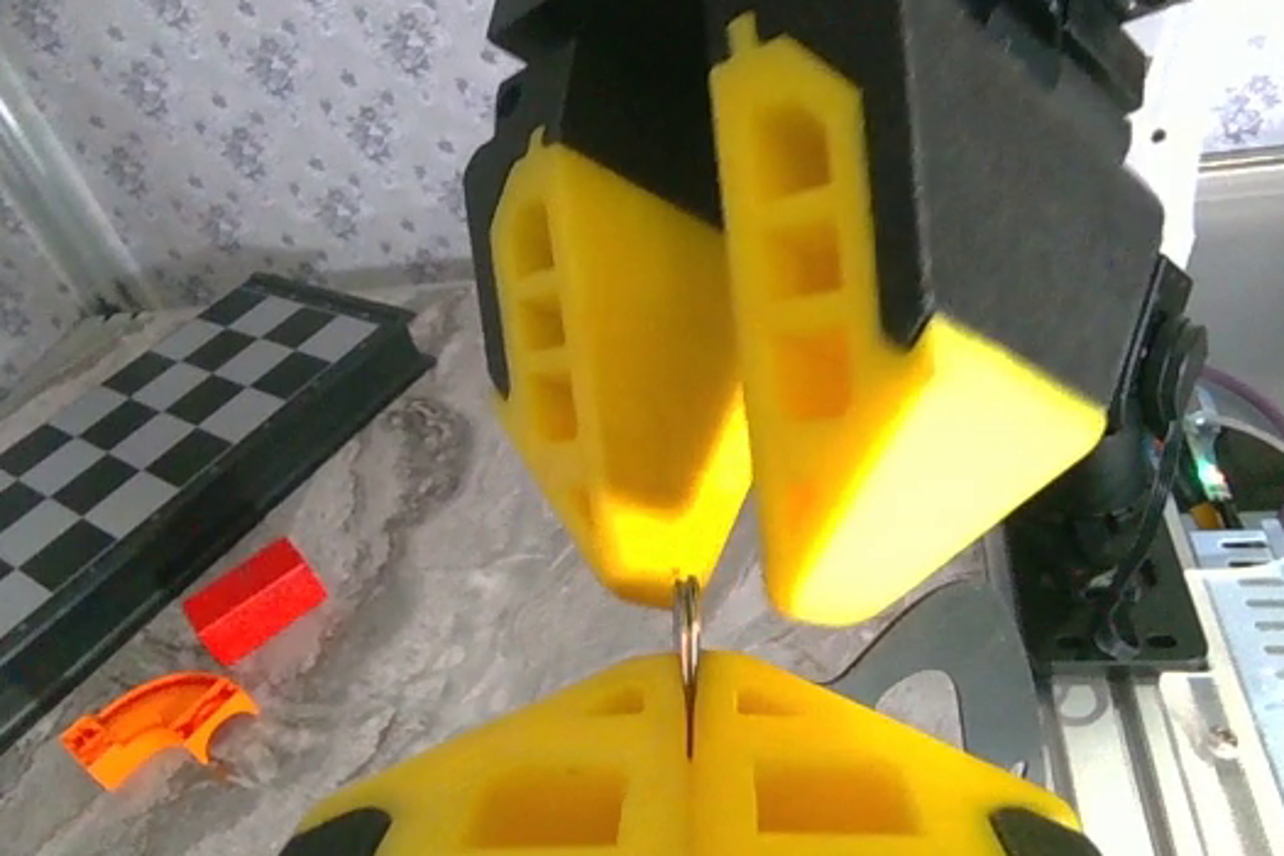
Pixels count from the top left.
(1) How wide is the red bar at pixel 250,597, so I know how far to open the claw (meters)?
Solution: 0.040 m
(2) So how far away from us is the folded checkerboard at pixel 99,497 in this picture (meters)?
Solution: 0.546 m
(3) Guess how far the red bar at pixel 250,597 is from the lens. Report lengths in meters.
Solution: 0.476 m
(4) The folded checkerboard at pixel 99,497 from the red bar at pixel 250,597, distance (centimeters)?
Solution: 14.3 cm
